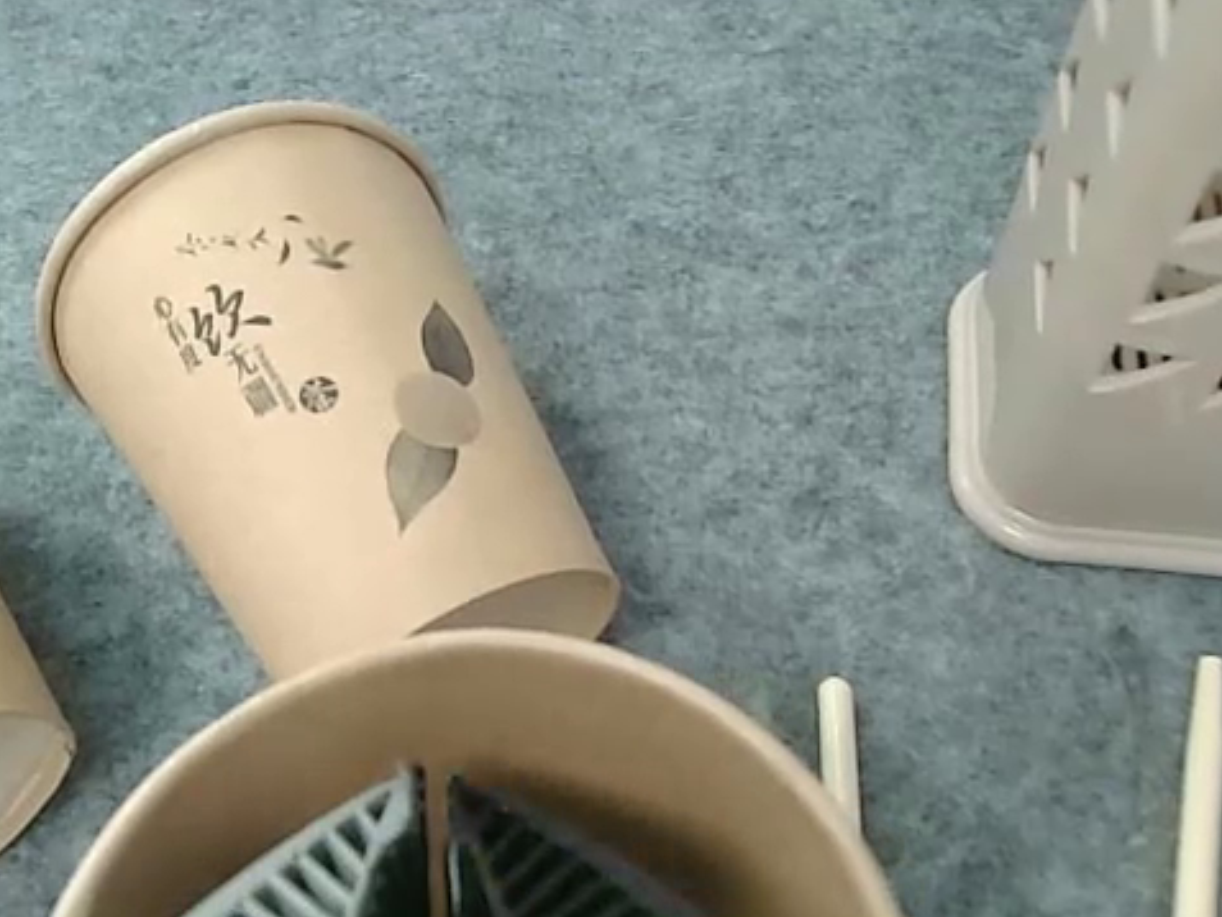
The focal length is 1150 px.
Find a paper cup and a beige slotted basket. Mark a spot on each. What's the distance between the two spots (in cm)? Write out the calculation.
Paper cup: pixel (262, 313), depth ≈ 16.8 cm
Beige slotted basket: pixel (1161, 331), depth ≈ 16.7 cm
Gap in the image plane ≈ 13.0 cm
Depth gap = 16.8 - 16.7 = 0.1 cm
Total distance = √(gap in the image plane² + depth gap²) = √(13.0² + 0.1²) = 13.0 cm
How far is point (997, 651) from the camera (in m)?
0.208
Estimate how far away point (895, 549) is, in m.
0.220
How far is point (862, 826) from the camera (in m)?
0.195
